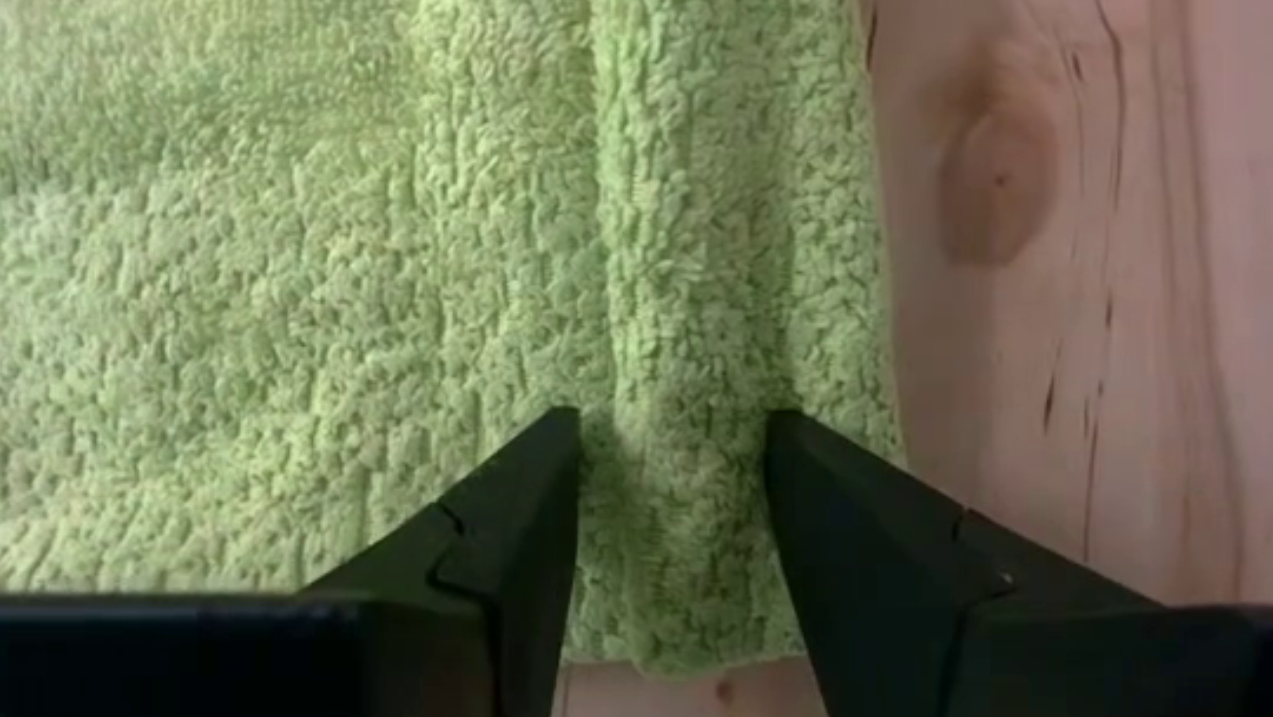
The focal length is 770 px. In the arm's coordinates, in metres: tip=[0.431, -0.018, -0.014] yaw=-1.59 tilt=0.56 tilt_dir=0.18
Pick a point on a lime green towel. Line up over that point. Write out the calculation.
Lime green towel: at (364, 166)
Spot straight below the gripper: (689, 448)
Error right in the picture ≈ -0.051 m
Error up in the picture ≈ 0.044 m
Picture right, in the arm's axes = (cos(yaw), sin(yaw)) = (cos(-1.59), sin(-1.59)) = (-0.019, -1.000)
Picture up, in the arm's axes = (-sin(yaw), cos(yaw)) = (1.000, -0.019)
Move = error right × picture right + error up × picture up = -0.051 × (-0.019, -1.000) + 0.044 × (1.000, -0.019) = (0.045, 0.050) m
Target = tip + move = (0.431, -0.018) + (0.045, 0.050) = (0.476, 0.032) m
Length of the move = √(0.045² + 0.050²) = 0.067 m
Already lined up (within 0.02 m)? 0.067 ≥ 0.02, so no
